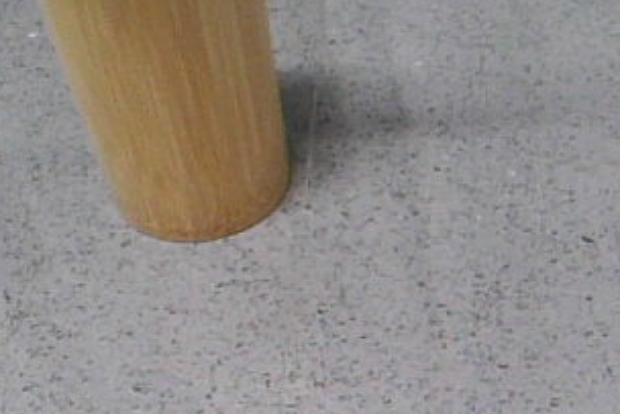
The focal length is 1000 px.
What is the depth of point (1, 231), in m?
0.444
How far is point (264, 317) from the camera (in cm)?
40.4
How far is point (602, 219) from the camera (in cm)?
43.2
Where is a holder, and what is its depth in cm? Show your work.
Position in the image: (158, 68)
Endpoints: (68, 75), (271, 37)
Apparent size = √((271 - 68)² + (75 - 37)²) = 207 px
Real size ≈ 7.7 cm
Depth = focal length × real size / apparent size = 1000 × 7.7 / 207 = 37.2 cm
